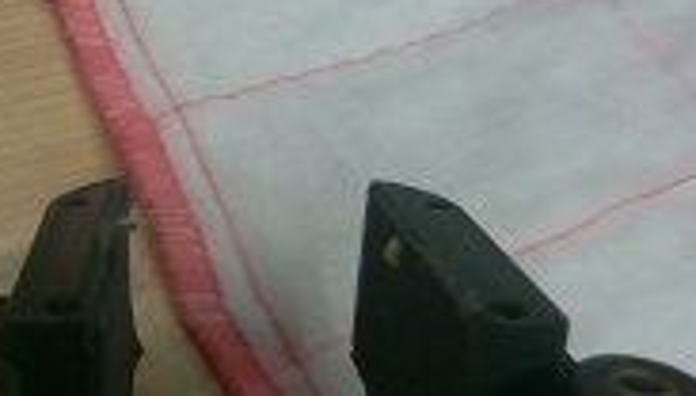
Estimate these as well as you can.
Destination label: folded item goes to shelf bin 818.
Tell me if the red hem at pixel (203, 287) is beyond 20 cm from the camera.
no

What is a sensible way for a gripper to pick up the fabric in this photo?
Pinch it gently at its thick edge and lift slowly so the fabric doesn't snag or slip.

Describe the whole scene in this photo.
A pale cloth with pinkish-red stitched lines and a thick border of the same colour lies on a light wood-look surface. Two dark gripper jaws reach in from the bottom of the view, one on each side of the cloth's edge.

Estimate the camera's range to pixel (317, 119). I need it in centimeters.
14.4

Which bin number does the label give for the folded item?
Bin 818

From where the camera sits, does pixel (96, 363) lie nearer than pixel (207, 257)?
yes

